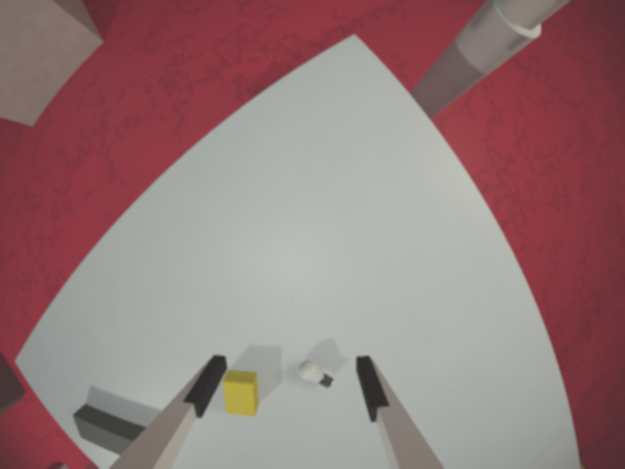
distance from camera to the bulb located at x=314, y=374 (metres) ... 0.279
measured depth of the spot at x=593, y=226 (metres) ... 0.924
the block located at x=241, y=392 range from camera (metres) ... 0.274
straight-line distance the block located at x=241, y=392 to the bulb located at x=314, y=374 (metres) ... 0.082
